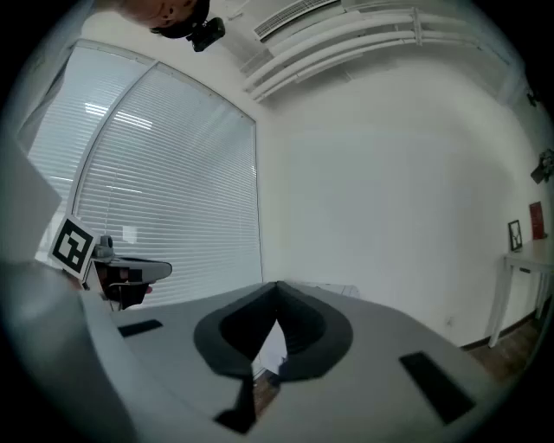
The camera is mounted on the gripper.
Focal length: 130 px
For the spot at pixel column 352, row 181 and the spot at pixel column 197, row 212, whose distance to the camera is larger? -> spot at pixel column 352, row 181
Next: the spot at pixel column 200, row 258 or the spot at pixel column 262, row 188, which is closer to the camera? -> spot at pixel column 200, row 258
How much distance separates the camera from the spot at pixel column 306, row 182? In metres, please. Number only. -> 1.111
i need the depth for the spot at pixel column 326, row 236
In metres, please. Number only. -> 0.966
